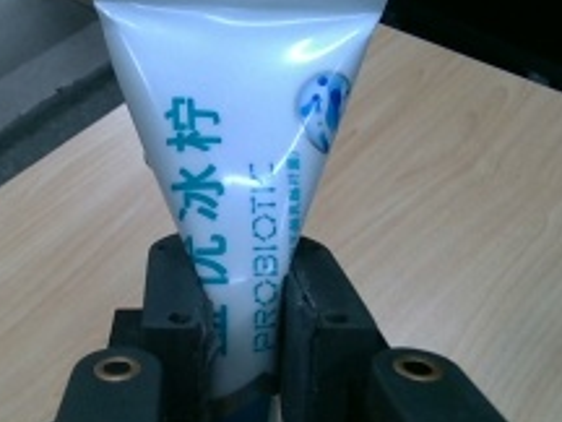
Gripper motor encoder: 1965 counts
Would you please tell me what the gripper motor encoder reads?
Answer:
1965 counts.
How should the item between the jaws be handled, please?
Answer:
Gently, without squeezing too hard.
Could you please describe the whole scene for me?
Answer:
A black two-fingered gripper is holding a white squeeze tube with teal Chinese characters, the word PROBIOTIC and a round blue design. Behind it is a light surface with a wood-grain look, with darker areas in the upper corners.
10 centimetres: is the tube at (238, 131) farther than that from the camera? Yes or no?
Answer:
no
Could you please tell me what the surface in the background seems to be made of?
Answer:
It seems to be made of light-coloured wood or a wood-effect laminate.
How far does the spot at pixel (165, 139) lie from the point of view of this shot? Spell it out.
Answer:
eight centimetres
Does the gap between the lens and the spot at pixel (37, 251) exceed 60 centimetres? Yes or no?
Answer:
no
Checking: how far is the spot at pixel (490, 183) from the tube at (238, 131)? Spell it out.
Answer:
thirty-nine centimetres
